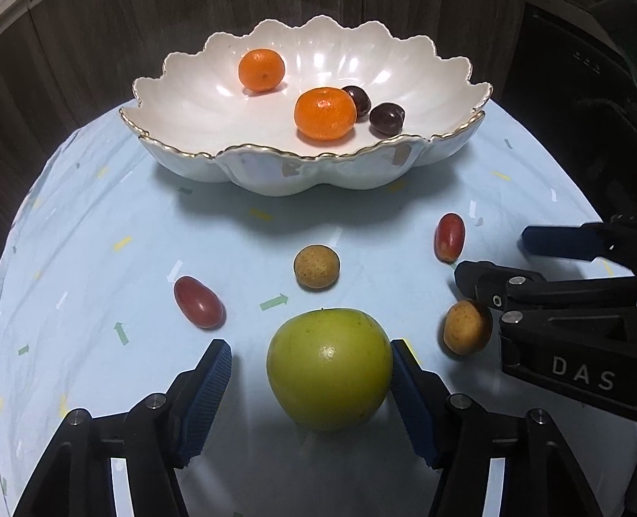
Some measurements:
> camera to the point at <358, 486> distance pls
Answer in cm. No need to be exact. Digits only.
10
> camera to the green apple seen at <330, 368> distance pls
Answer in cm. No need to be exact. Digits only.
9
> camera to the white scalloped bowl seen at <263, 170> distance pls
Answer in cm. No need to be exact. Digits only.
12
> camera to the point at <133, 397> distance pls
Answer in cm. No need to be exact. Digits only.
12
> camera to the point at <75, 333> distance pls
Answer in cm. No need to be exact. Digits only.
13
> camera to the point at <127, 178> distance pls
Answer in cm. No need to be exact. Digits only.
21
